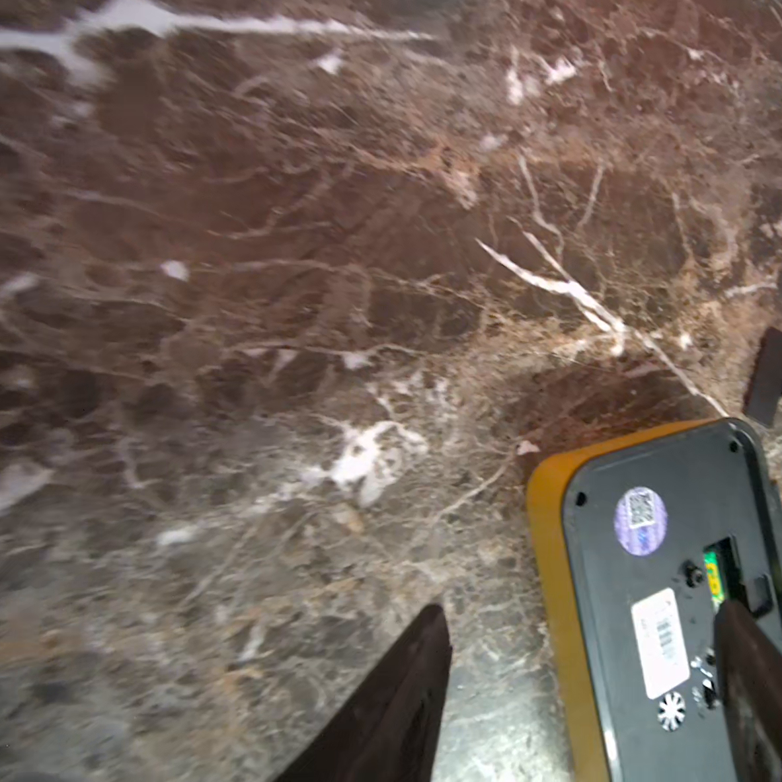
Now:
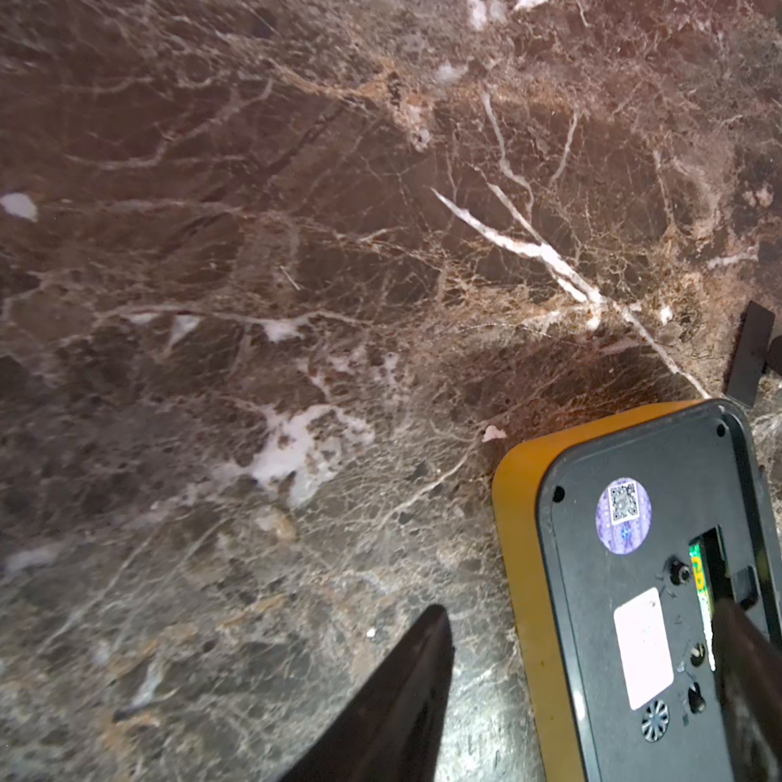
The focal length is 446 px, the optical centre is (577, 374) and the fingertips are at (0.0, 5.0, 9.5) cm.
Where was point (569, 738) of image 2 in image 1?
[592, 723]
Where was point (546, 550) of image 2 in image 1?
[570, 548]
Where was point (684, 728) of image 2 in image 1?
[699, 721]
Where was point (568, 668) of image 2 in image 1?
[590, 656]
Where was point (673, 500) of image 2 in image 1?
[688, 509]
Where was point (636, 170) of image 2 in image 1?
[656, 212]
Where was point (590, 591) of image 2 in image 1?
[610, 587]
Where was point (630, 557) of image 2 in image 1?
[647, 559]
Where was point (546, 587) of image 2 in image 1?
[570, 582]
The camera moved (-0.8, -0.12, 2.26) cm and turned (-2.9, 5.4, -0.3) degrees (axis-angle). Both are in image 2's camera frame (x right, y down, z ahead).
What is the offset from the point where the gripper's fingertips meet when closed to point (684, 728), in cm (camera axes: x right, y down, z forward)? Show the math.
Match in image 1: (699, 721)
Lens distortion: small
With the camera's turn undone = (699, 721) rotated by (2.9, -5.4, 0.3) degrees = (650, 680)
Shift in y = 680 − 728 = -48 px
Pixels from centre = 680 − 374 = 306 px
Depth = (focal length × move down − pixels from centre × move ahead) ÷ shift = (446 × (-0.12) − 306 × 2.26) ÷ (-48) = (-53.52 − 691.56) ÷ (-48) = -745.08 ÷ (-48) = 15.5 cm
Right of the camera ≈ 3.8 cm
Down from the camera ≈ 11.6 cm
Offset = (right, down, depth) − fingertips = (3.8, 11.6, 15.5) − (0.0, 5.0, 9.5) = (3.8, 6.6, 6.0) cm
Between the fingers? no
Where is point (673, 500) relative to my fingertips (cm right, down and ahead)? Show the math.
Match in image 1: (688, 509)
Lens distortion: small
With the camera's turn undone = (688, 509) rotated by (2.9, -5.4, 0.3) degrees = (642, 483)
Shift in x = 642 − 673 = -31 px
Pixels from centre = 642 − 577 = 65 px
Depth = (focal length × move right − pixels from centre × move ahead) ÷ shift = (446 × (-0.8) − 65 × 2.26) ÷ (-31) = (-356.8 − 146.9) ÷ (-31) = -503.7 ÷ (-31) = 16.2 cm
Right of the camera ≈ 3.5 cm
Down from the camera ≈ 4.3 cm
Offset = (right, down, depth) − fingertips = (3.5, 4.3, 16.2) − (0.0, 5.0, 9.5) = (3.5, -0.7, 6.7) cm
Between the fingers? no
